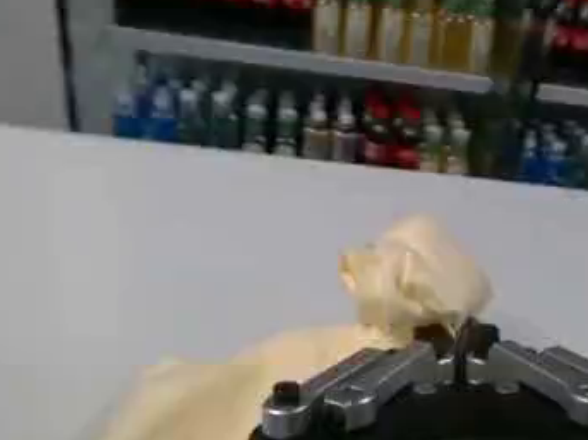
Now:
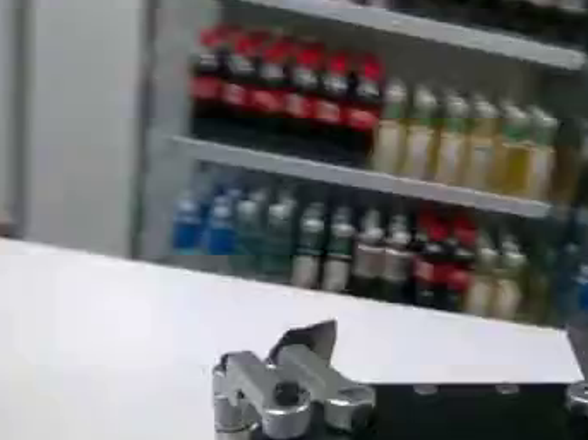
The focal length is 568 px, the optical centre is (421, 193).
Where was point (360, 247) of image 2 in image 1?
[307, 130]
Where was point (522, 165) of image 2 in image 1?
[463, 40]
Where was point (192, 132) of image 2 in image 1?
[123, 20]
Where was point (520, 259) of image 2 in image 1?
[465, 135]
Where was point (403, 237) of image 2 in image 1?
[349, 118]
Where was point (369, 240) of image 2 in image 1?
[315, 123]
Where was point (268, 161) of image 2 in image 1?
[206, 48]
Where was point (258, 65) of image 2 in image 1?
out of view
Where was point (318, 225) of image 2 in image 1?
[262, 111]
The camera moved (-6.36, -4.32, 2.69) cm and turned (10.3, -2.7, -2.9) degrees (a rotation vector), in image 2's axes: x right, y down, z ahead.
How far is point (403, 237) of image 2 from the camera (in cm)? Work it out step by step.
In image 1: (349, 118)
Lens distortion: small
With the camera's turn undone = (349, 118) rotated by (-10.3, 2.7, 2.9) degrees = (378, 218)
Disparity in x = 378 - 403 = -25 px
Pixels from centre = 378 - 421 = -43 px
Depth = (focal length · move right - pixels from centre · move ahead) / disparity = (568 · (-6.36) - (-43) · 2.69) / (-25) = (-3612.48 - (-115.67)) / (-25) = -3496.81 / (-25) = 139.9 cm
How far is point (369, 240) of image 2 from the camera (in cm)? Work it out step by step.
In image 1: (315, 123)
Lens distortion: small
With the camera's turn undone = (315, 123) rotated by (-10.3, 2.7, 2.9) degrees = (344, 221)
Disparity in x = 344 - 369 = -25 px
Pixels from centre = 344 - 421 = -77 px
Depth = (focal length · move right - pixels from centre · move ahead) / disparity = (568 · (-6.36) - (-77) · 2.69) / (-25) = (-3612.48 - (-207.13)) / (-25) = -3405.35 / (-25) = 136.2 cm
